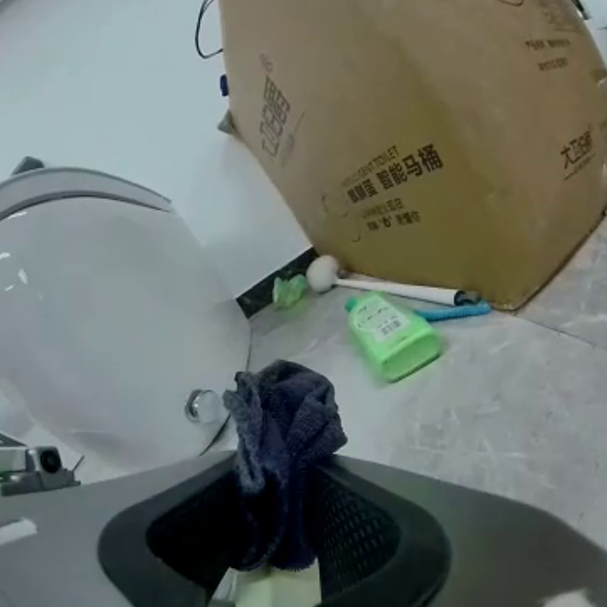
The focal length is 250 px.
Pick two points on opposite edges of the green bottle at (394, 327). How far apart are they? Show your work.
Actual size ≈ 7.6 cm
Edge pixels: (360, 349), (414, 315)
Size in the image = √((414 - 360)² + (349 - 315)²) = 64 px
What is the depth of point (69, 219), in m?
0.276
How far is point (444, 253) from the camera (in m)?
0.295
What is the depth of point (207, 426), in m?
0.375
